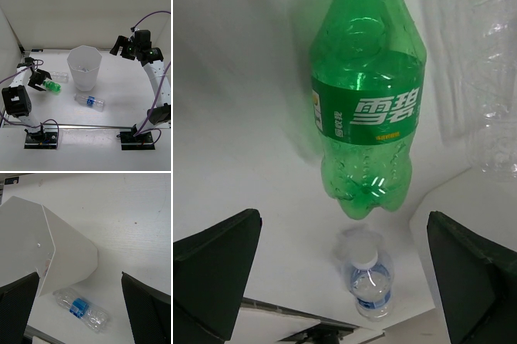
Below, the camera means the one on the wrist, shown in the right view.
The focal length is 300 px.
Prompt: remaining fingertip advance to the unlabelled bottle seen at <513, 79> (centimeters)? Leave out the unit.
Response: 13.2

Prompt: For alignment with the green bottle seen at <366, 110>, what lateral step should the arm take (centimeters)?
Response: 1.2 right

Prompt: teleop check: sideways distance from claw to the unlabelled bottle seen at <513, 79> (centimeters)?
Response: 13.1 right

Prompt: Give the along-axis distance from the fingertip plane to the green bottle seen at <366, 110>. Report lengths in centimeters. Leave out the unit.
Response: 4.0

